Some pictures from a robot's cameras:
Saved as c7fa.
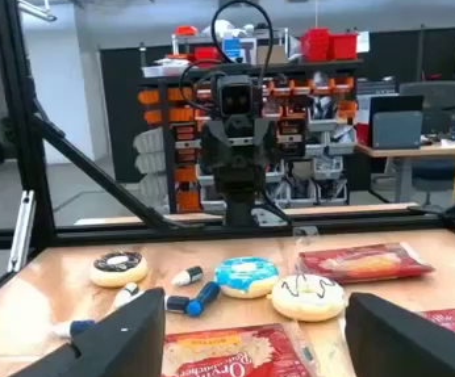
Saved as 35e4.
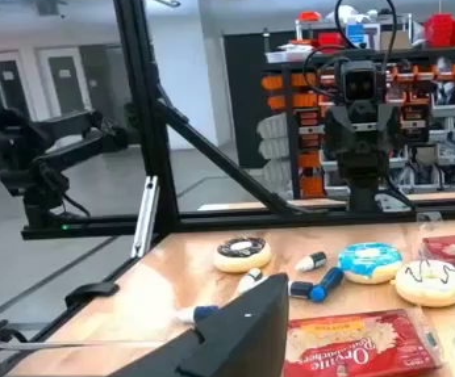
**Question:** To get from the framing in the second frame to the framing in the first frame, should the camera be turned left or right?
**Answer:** right

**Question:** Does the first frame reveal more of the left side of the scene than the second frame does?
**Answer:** no

